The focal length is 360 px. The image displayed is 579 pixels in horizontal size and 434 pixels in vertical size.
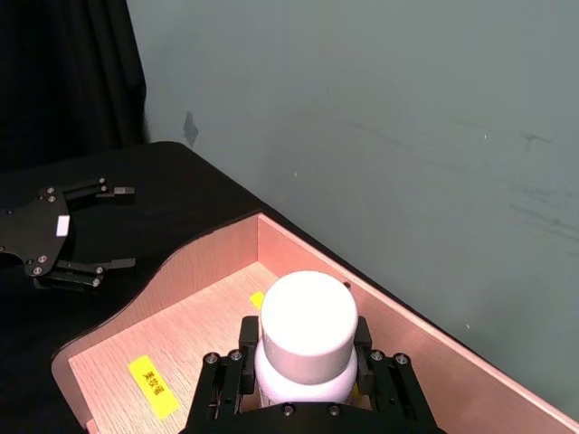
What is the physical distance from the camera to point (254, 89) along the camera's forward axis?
1.757 feet

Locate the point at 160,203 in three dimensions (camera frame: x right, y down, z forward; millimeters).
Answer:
(-210, -22, 589)

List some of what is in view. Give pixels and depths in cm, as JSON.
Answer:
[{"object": "box floor", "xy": [182, 335], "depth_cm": 27.1}, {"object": "cap", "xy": [308, 316], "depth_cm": 12.3}]

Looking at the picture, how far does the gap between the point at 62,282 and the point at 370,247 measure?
1.100ft

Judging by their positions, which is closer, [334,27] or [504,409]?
[504,409]

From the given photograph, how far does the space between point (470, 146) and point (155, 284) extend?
0.292 meters

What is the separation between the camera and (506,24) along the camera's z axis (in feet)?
0.868

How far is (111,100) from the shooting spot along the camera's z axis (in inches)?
33.58

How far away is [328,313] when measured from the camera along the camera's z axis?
0.408ft

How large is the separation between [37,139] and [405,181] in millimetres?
844

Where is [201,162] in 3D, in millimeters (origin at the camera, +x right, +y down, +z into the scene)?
(-176, -112, 728)

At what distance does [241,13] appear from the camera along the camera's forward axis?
49.8cm

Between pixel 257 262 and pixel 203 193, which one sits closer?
pixel 257 262

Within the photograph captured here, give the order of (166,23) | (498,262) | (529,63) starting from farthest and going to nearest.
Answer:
(166,23)
(498,262)
(529,63)

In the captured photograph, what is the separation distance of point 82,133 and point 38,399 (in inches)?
29.27

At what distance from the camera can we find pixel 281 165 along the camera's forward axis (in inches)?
21.60

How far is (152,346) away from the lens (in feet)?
0.858

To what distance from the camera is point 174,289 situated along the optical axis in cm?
29.0
